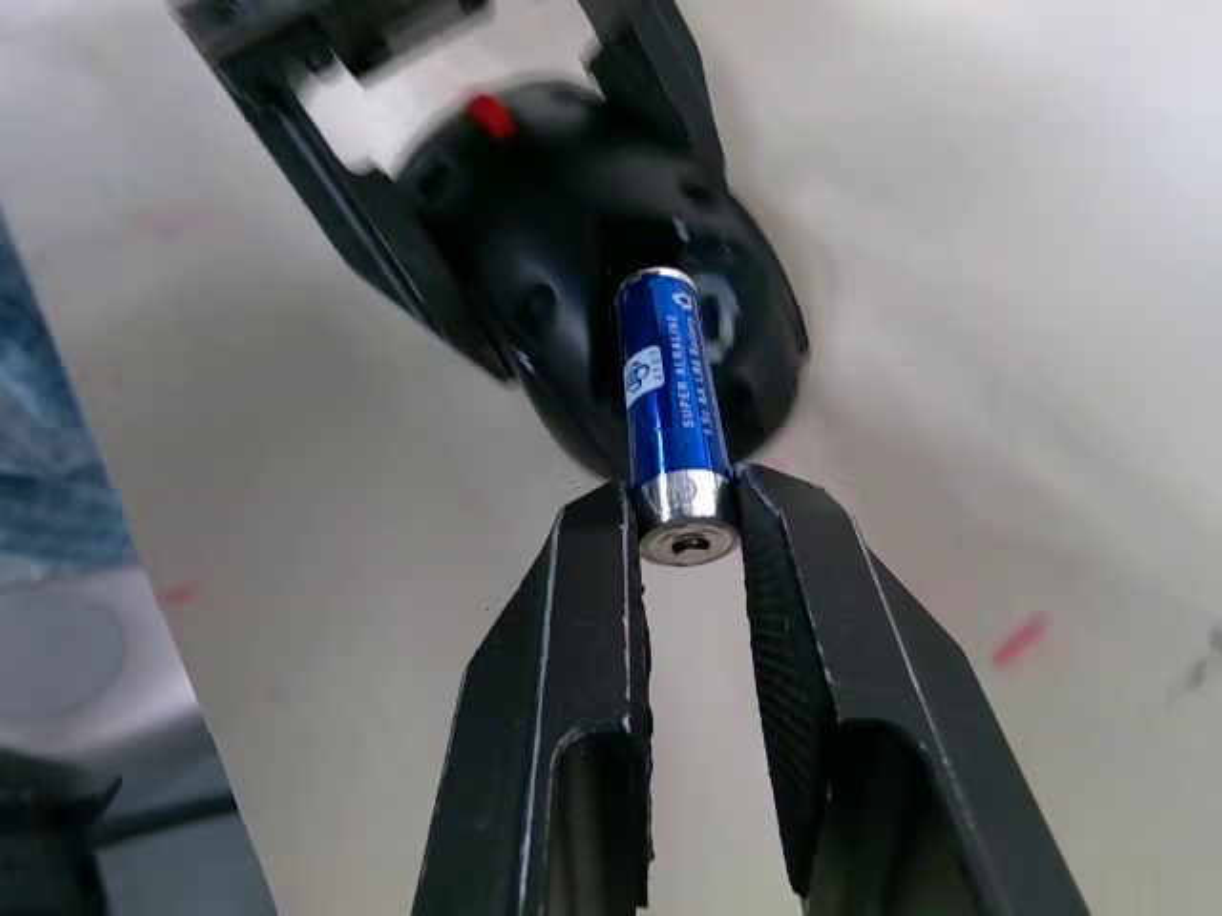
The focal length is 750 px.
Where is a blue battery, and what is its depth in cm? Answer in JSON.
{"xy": [669, 411], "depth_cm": 10.8}
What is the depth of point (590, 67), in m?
0.167
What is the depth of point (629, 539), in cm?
8.2
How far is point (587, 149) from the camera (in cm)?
15.1
